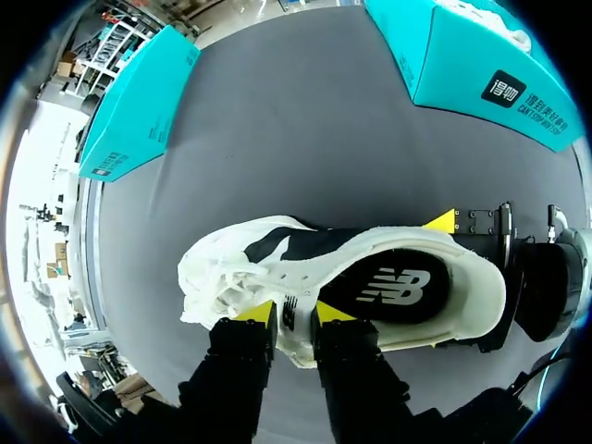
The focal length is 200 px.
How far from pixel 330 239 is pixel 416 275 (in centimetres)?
8.0

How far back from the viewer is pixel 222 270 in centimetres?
12.7

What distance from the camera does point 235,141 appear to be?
0.768ft

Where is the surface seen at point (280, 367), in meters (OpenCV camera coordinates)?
(-0.018, 0.181, 0.204)

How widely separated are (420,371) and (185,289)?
291mm

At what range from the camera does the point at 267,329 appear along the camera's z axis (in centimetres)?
8.1

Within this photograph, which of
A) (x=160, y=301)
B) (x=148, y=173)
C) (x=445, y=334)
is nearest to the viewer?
(x=445, y=334)

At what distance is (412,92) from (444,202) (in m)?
0.130

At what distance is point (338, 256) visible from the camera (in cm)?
9.7

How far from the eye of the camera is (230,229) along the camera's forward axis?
186 mm

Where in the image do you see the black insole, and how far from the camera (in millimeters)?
[389,287], 138 millimeters

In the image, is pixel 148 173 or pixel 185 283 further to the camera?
pixel 148 173

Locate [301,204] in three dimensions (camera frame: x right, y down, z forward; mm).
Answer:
(7, -23, 203)

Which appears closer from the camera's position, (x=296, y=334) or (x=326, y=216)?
(x=296, y=334)

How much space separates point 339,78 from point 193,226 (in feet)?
0.922

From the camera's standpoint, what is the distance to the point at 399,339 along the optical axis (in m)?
0.105

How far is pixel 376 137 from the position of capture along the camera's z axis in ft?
0.588

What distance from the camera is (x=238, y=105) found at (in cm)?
23.8
